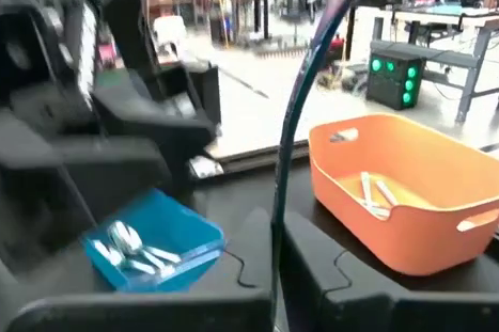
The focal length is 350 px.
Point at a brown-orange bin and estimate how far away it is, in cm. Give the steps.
Position in the image: (455, 187)
Edge pixels: (310, 151), (492, 236)
Apparent size = sqrt((492 - 310)^2 + (236 - 151)^2) = 201 px
True size ≈ 27.9 cm
Depth = focal length * true size / apparent size = 350 * 27.9 / 201 = 48.6 cm
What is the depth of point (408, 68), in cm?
298.1
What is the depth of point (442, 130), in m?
2.722
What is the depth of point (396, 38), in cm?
344.3
